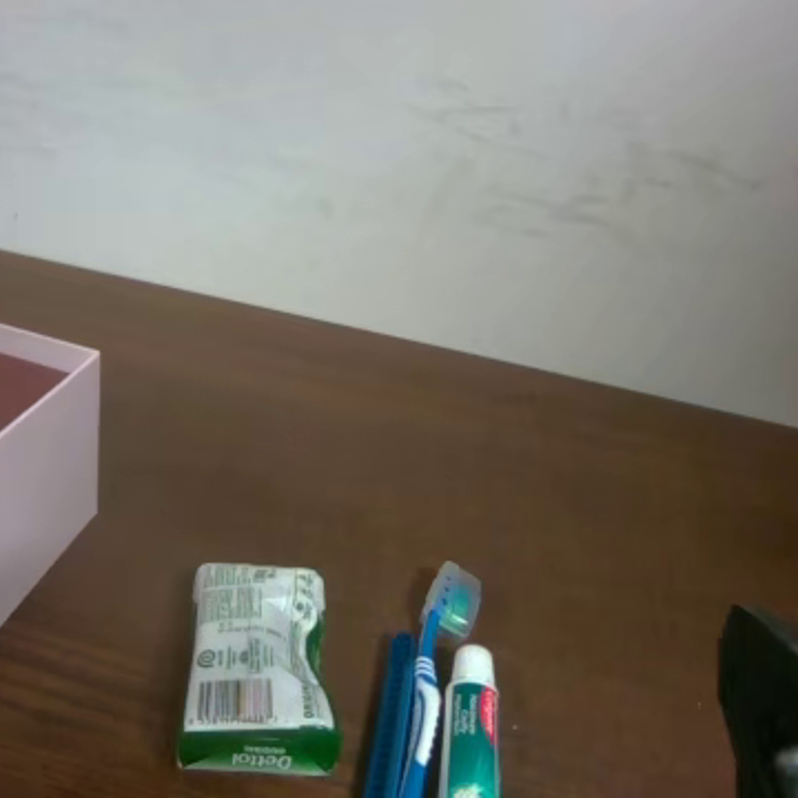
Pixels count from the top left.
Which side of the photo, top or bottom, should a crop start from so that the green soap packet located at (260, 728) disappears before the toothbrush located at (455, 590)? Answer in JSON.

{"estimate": "bottom"}

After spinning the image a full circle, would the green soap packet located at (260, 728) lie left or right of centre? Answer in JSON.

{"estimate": "left"}

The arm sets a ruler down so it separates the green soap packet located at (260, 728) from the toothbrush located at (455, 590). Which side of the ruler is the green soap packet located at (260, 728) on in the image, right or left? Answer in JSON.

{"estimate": "left"}

